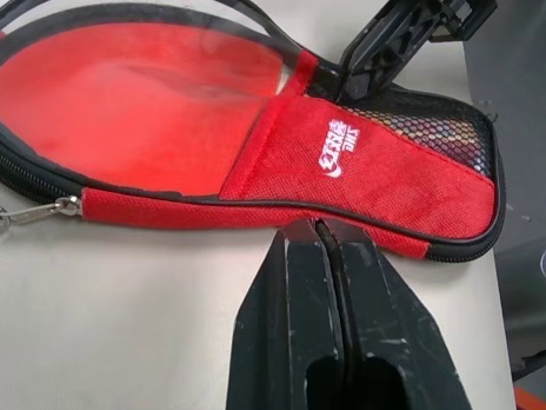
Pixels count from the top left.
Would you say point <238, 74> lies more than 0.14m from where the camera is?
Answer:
yes
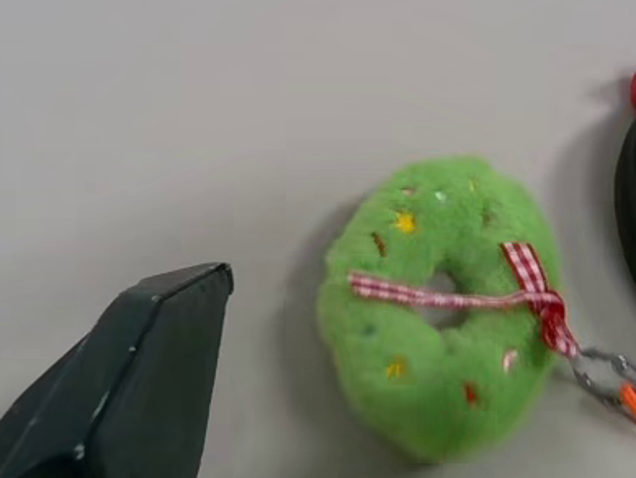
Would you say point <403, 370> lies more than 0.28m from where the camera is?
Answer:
no
